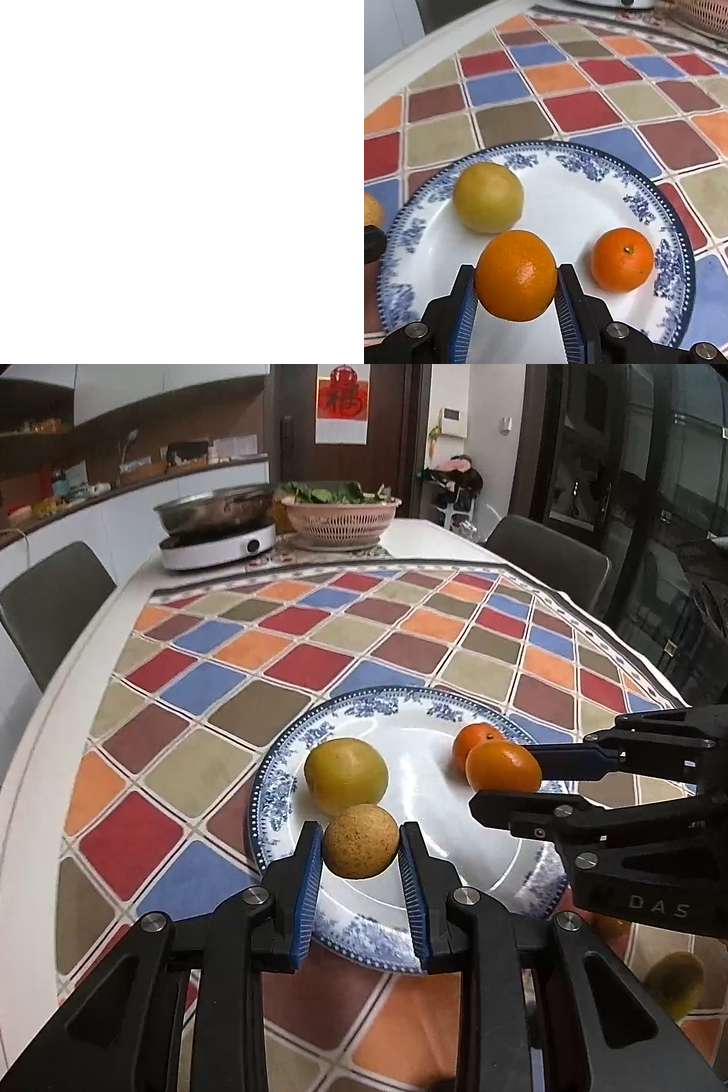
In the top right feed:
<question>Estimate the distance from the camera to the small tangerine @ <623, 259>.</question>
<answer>16.9 cm</answer>
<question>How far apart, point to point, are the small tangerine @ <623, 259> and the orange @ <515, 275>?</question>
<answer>8.9 cm</answer>
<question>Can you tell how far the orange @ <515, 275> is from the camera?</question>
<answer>10.2 cm</answer>
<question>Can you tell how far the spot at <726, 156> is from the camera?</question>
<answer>27.5 cm</answer>
